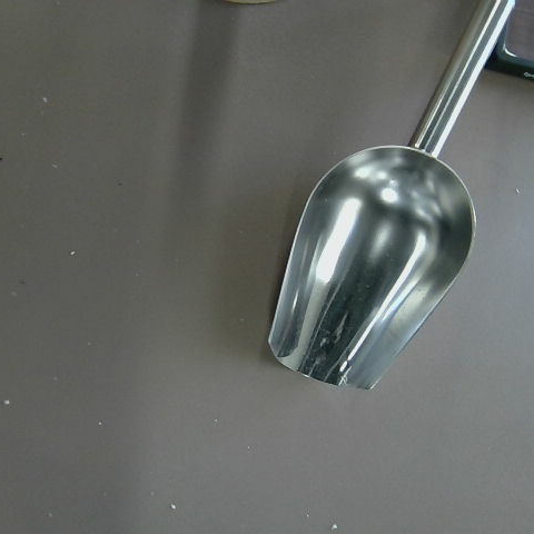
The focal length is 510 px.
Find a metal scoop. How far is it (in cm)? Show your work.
Pixel: (386, 230)
Opposite edges: (337, 163), (473, 209)
Apparent span = sqrt((473 - 337)**2 + (209 - 163)**2) = 144 px
Actual span ~ 8.0 cm
Distance = focal length * actual span / apparent span = 510 * 8.0 / 144 = 28.3 cm
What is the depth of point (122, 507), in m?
0.315
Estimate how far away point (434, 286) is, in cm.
30.1
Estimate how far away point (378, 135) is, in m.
0.329
